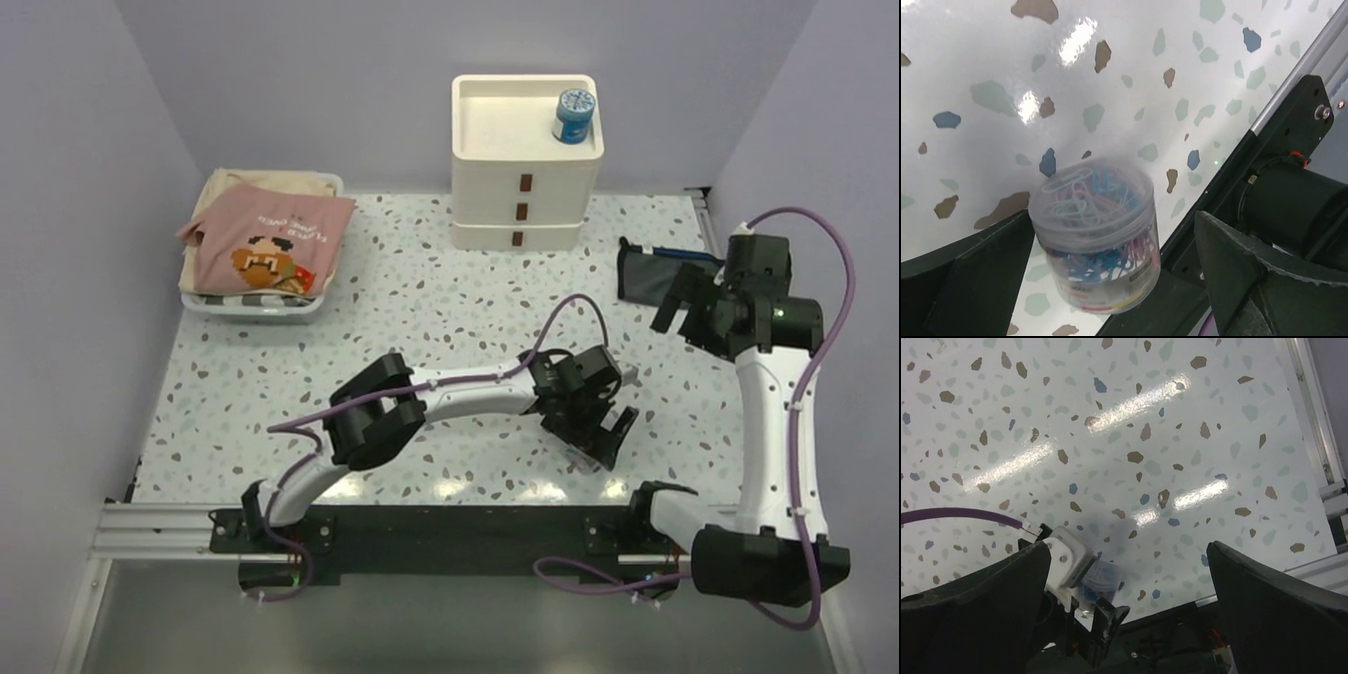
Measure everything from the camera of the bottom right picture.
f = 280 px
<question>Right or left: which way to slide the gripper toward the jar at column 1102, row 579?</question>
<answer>left</answer>
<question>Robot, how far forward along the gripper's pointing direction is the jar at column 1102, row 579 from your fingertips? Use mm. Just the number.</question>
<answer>85</answer>
